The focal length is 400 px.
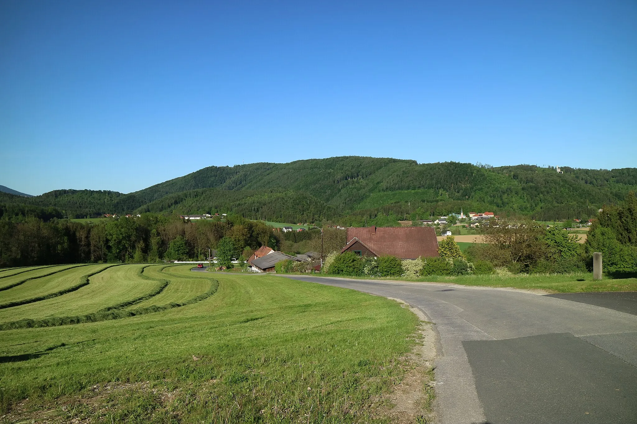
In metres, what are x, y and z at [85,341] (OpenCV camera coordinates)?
(-6.88, 3.83, 11.91)

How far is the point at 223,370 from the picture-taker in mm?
7715

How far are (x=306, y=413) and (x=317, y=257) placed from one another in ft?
219

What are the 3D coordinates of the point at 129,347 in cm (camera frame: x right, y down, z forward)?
(-491, 352, 1046)

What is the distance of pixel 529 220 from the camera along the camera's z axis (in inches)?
1810

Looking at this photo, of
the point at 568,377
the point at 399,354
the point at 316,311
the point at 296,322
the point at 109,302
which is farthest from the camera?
the point at 109,302

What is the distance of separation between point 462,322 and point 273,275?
4399 cm

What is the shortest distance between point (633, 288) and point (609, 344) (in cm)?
1125

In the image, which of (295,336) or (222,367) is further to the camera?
(295,336)

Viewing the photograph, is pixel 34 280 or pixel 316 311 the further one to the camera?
pixel 34 280

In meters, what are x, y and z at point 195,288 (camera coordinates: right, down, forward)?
(-10.74, 6.67, 35.31)

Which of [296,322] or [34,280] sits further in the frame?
[34,280]

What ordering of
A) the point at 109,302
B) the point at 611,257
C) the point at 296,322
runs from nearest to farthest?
the point at 296,322, the point at 109,302, the point at 611,257

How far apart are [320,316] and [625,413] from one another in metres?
11.6

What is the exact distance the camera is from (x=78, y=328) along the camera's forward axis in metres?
15.2

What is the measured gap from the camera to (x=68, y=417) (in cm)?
560

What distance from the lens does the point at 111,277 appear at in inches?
1901

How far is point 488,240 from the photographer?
45.5 meters

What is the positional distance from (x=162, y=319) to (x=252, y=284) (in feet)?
72.9

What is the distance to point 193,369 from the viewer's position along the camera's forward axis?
7809mm

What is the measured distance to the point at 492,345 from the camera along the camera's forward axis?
9562 millimetres

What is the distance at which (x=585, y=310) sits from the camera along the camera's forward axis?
1299cm

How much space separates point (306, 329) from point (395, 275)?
101 ft
